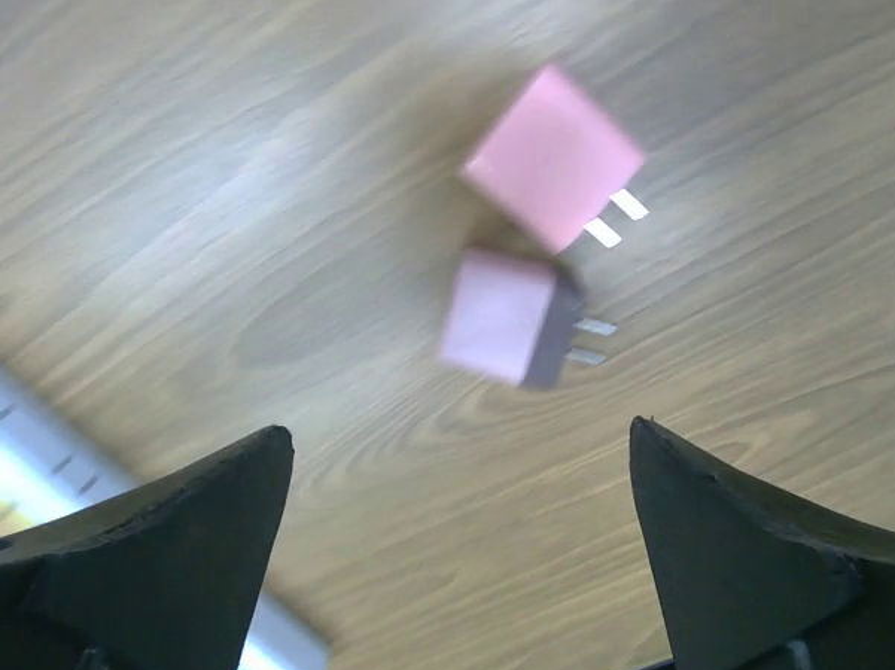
**Question:** Given the gripper's current pointing direction, how far ahead of the fingertips is the strip at (x=30, y=447)?
**Answer:** Around 3.9 cm forward.

**Question:** I need to line up with the strip at (x=30, y=447). How far sideways?
**Answer:** Roughly 17.0 cm to the left.

